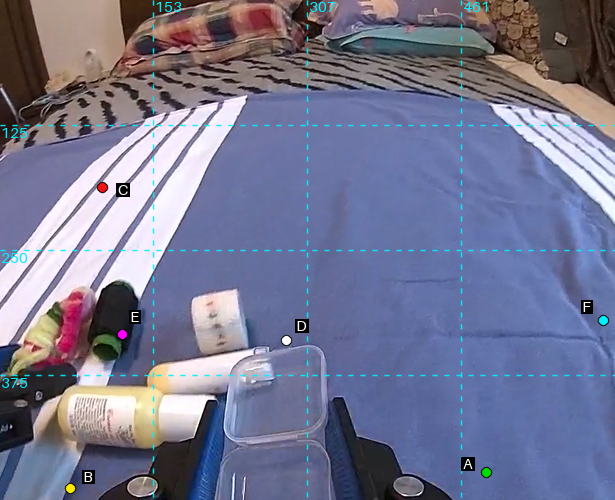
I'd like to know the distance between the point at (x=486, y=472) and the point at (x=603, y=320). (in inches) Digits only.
6.6
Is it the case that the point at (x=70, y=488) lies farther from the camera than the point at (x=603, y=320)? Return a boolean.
False
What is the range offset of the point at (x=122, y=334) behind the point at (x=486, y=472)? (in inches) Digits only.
2.4
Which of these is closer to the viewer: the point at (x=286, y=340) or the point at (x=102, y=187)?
point at (x=286, y=340)
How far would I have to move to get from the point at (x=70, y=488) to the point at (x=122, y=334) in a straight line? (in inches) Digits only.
3.7
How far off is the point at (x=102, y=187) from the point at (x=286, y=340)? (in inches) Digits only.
14.0
